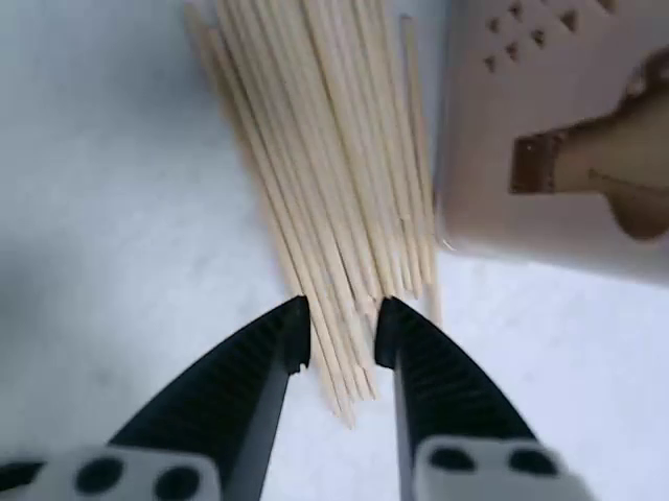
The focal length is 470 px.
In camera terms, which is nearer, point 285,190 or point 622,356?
point 285,190

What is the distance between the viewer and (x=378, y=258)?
0.23 m

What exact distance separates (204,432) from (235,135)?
0.15 meters

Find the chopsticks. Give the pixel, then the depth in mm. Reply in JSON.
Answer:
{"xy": [314, 157], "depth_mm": 222}

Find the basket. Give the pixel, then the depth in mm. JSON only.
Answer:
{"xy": [554, 73], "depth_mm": 153}

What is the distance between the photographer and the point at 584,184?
0.462 feet

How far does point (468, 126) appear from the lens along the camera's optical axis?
203 mm

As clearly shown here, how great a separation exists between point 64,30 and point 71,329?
0.403 feet

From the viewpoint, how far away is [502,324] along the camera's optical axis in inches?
10.26

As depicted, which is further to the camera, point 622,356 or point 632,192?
point 622,356

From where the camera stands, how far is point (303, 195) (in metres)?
0.22

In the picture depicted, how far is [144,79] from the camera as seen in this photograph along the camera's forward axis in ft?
0.66

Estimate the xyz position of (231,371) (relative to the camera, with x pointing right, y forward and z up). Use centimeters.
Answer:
(-2.1, 10.2, -2.8)

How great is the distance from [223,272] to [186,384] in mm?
123

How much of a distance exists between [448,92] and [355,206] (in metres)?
0.07

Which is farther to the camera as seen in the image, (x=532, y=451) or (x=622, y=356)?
(x=622, y=356)

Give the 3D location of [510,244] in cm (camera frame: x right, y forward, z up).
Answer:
(6.8, 17.8, -0.1)

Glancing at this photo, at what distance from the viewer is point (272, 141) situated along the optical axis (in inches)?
8.59

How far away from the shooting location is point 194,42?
0.21 metres
